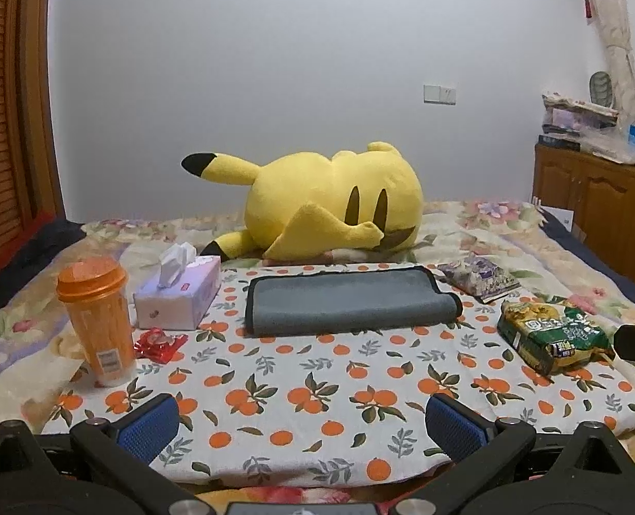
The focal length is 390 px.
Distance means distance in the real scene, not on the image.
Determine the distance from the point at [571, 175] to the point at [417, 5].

1.11 meters

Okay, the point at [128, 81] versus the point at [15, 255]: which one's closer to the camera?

the point at [15, 255]

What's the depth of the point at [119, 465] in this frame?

0.07 meters

